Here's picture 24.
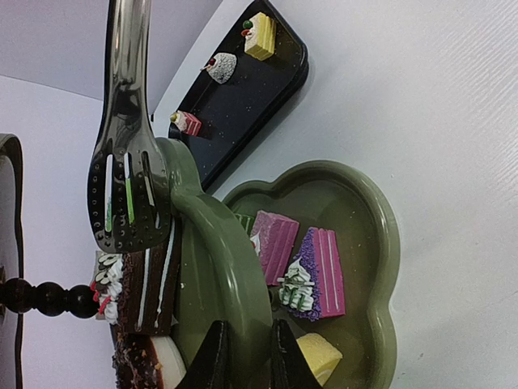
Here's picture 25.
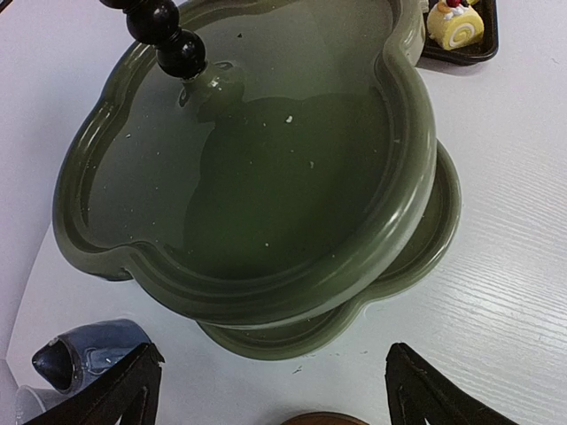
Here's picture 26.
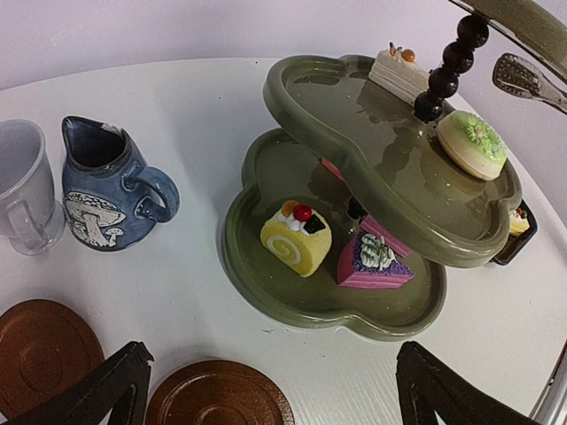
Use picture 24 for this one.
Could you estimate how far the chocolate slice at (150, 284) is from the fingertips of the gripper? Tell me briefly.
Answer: roughly 6.0 cm
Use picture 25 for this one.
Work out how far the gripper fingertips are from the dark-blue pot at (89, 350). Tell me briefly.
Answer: My estimate: 19.5 cm.
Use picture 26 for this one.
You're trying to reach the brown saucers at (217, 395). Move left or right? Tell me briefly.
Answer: Confirmed: left.
